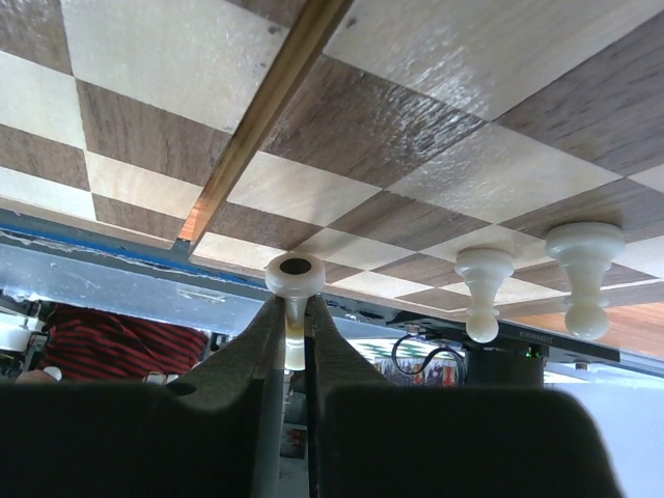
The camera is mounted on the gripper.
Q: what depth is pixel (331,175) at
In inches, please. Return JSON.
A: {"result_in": 3.6}
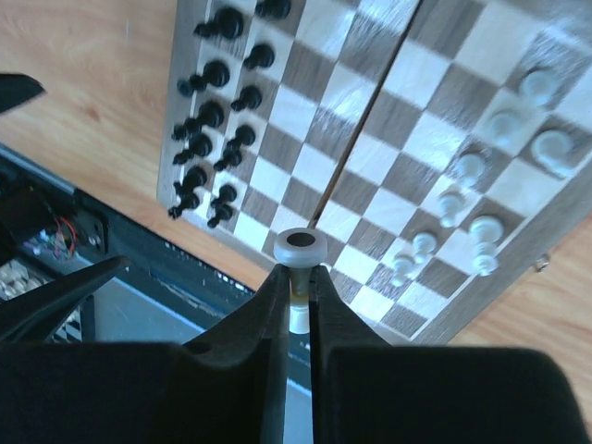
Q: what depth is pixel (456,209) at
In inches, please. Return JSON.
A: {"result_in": 9.9}
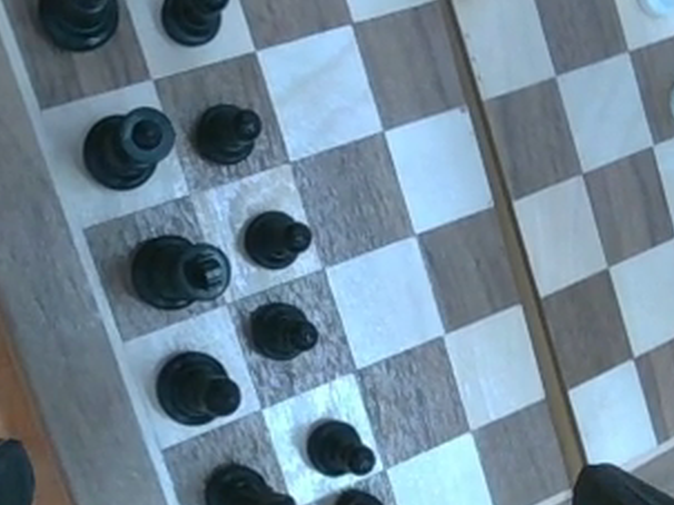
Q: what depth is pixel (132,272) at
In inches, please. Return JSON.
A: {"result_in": 9.7}
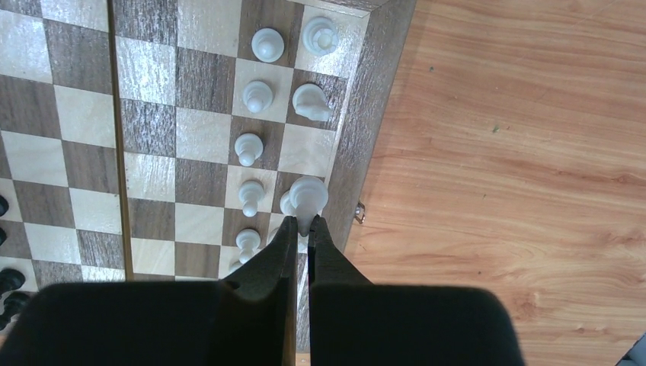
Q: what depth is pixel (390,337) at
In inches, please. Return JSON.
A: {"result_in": 1.2}
